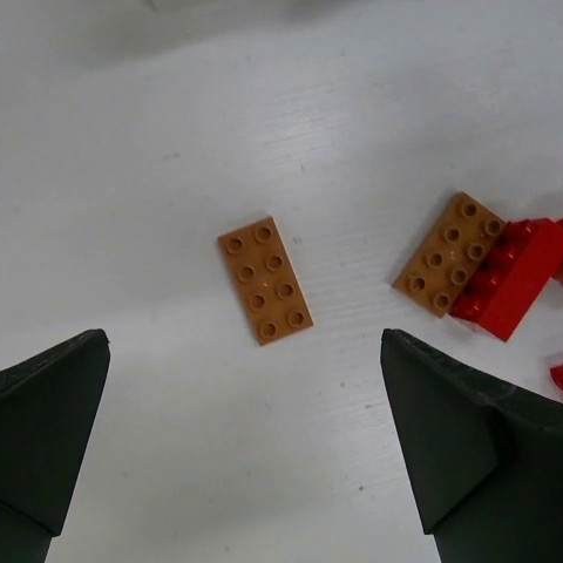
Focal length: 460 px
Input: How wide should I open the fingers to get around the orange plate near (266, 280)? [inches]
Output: 1.2 in
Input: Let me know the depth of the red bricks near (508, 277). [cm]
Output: 22.8 cm
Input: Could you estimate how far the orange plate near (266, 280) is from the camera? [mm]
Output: 247 mm
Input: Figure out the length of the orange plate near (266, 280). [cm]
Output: 6.3 cm
